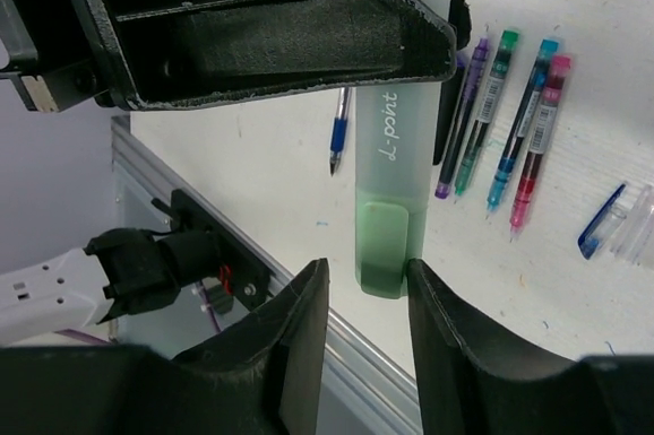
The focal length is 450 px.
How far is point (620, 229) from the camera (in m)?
0.260
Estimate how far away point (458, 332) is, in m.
0.080
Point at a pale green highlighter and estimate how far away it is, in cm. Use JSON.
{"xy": [396, 119], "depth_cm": 12.0}
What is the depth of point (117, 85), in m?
0.110
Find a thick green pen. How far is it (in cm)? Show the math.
Pixel: (499, 72)
Opposite edges: (457, 195), (512, 31)
Span in pixels = √((512 - 457)² + (195 - 31)²) = 173 px
Real span ≈ 11.6 cm
Depth = focal length × real span / span in pixels = 450 × 11.6 / 173 = 30.2 cm
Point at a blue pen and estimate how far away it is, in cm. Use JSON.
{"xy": [536, 81], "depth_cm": 26.5}
